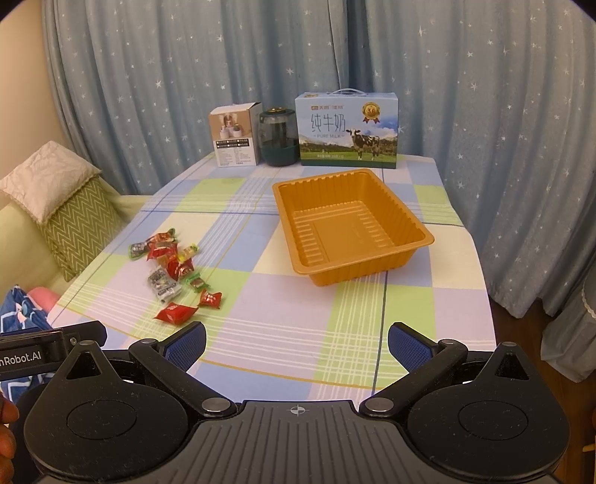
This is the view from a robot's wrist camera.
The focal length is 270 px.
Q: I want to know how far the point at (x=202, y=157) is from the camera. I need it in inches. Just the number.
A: 43.9
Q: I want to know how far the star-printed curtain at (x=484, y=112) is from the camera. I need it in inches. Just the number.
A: 26.3
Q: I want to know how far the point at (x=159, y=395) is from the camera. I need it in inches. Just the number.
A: 2.2
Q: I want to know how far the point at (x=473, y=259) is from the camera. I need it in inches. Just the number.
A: 17.0
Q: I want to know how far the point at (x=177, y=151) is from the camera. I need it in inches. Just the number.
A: 43.2
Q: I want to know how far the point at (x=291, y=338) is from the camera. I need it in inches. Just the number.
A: 14.3
